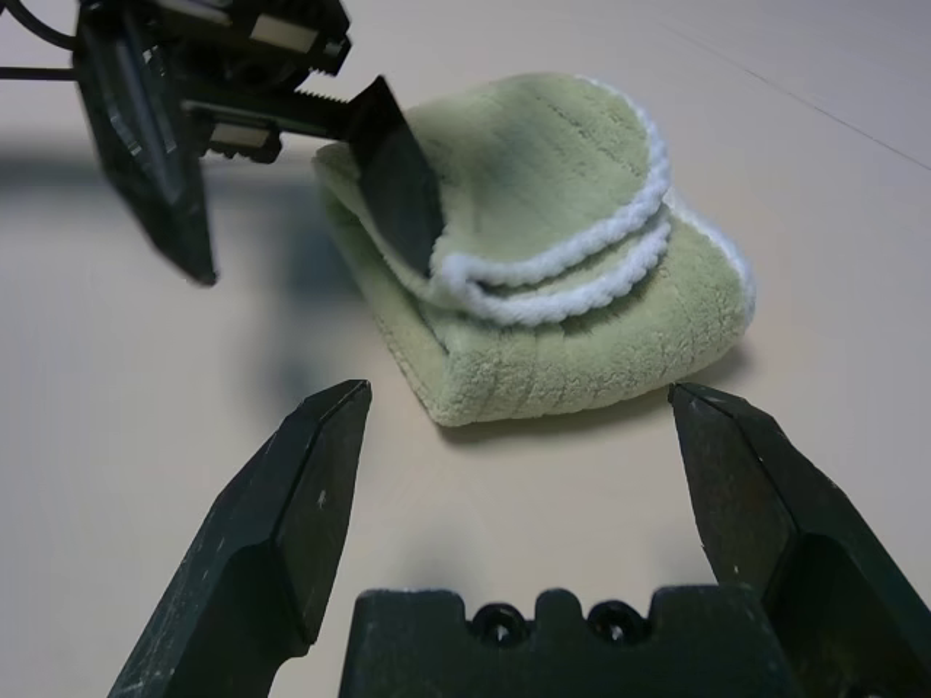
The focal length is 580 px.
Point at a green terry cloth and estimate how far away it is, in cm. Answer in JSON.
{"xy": [496, 327], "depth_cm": 18.1}
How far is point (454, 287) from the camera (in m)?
0.178
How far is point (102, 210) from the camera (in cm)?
25.6
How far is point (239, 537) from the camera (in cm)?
7.5
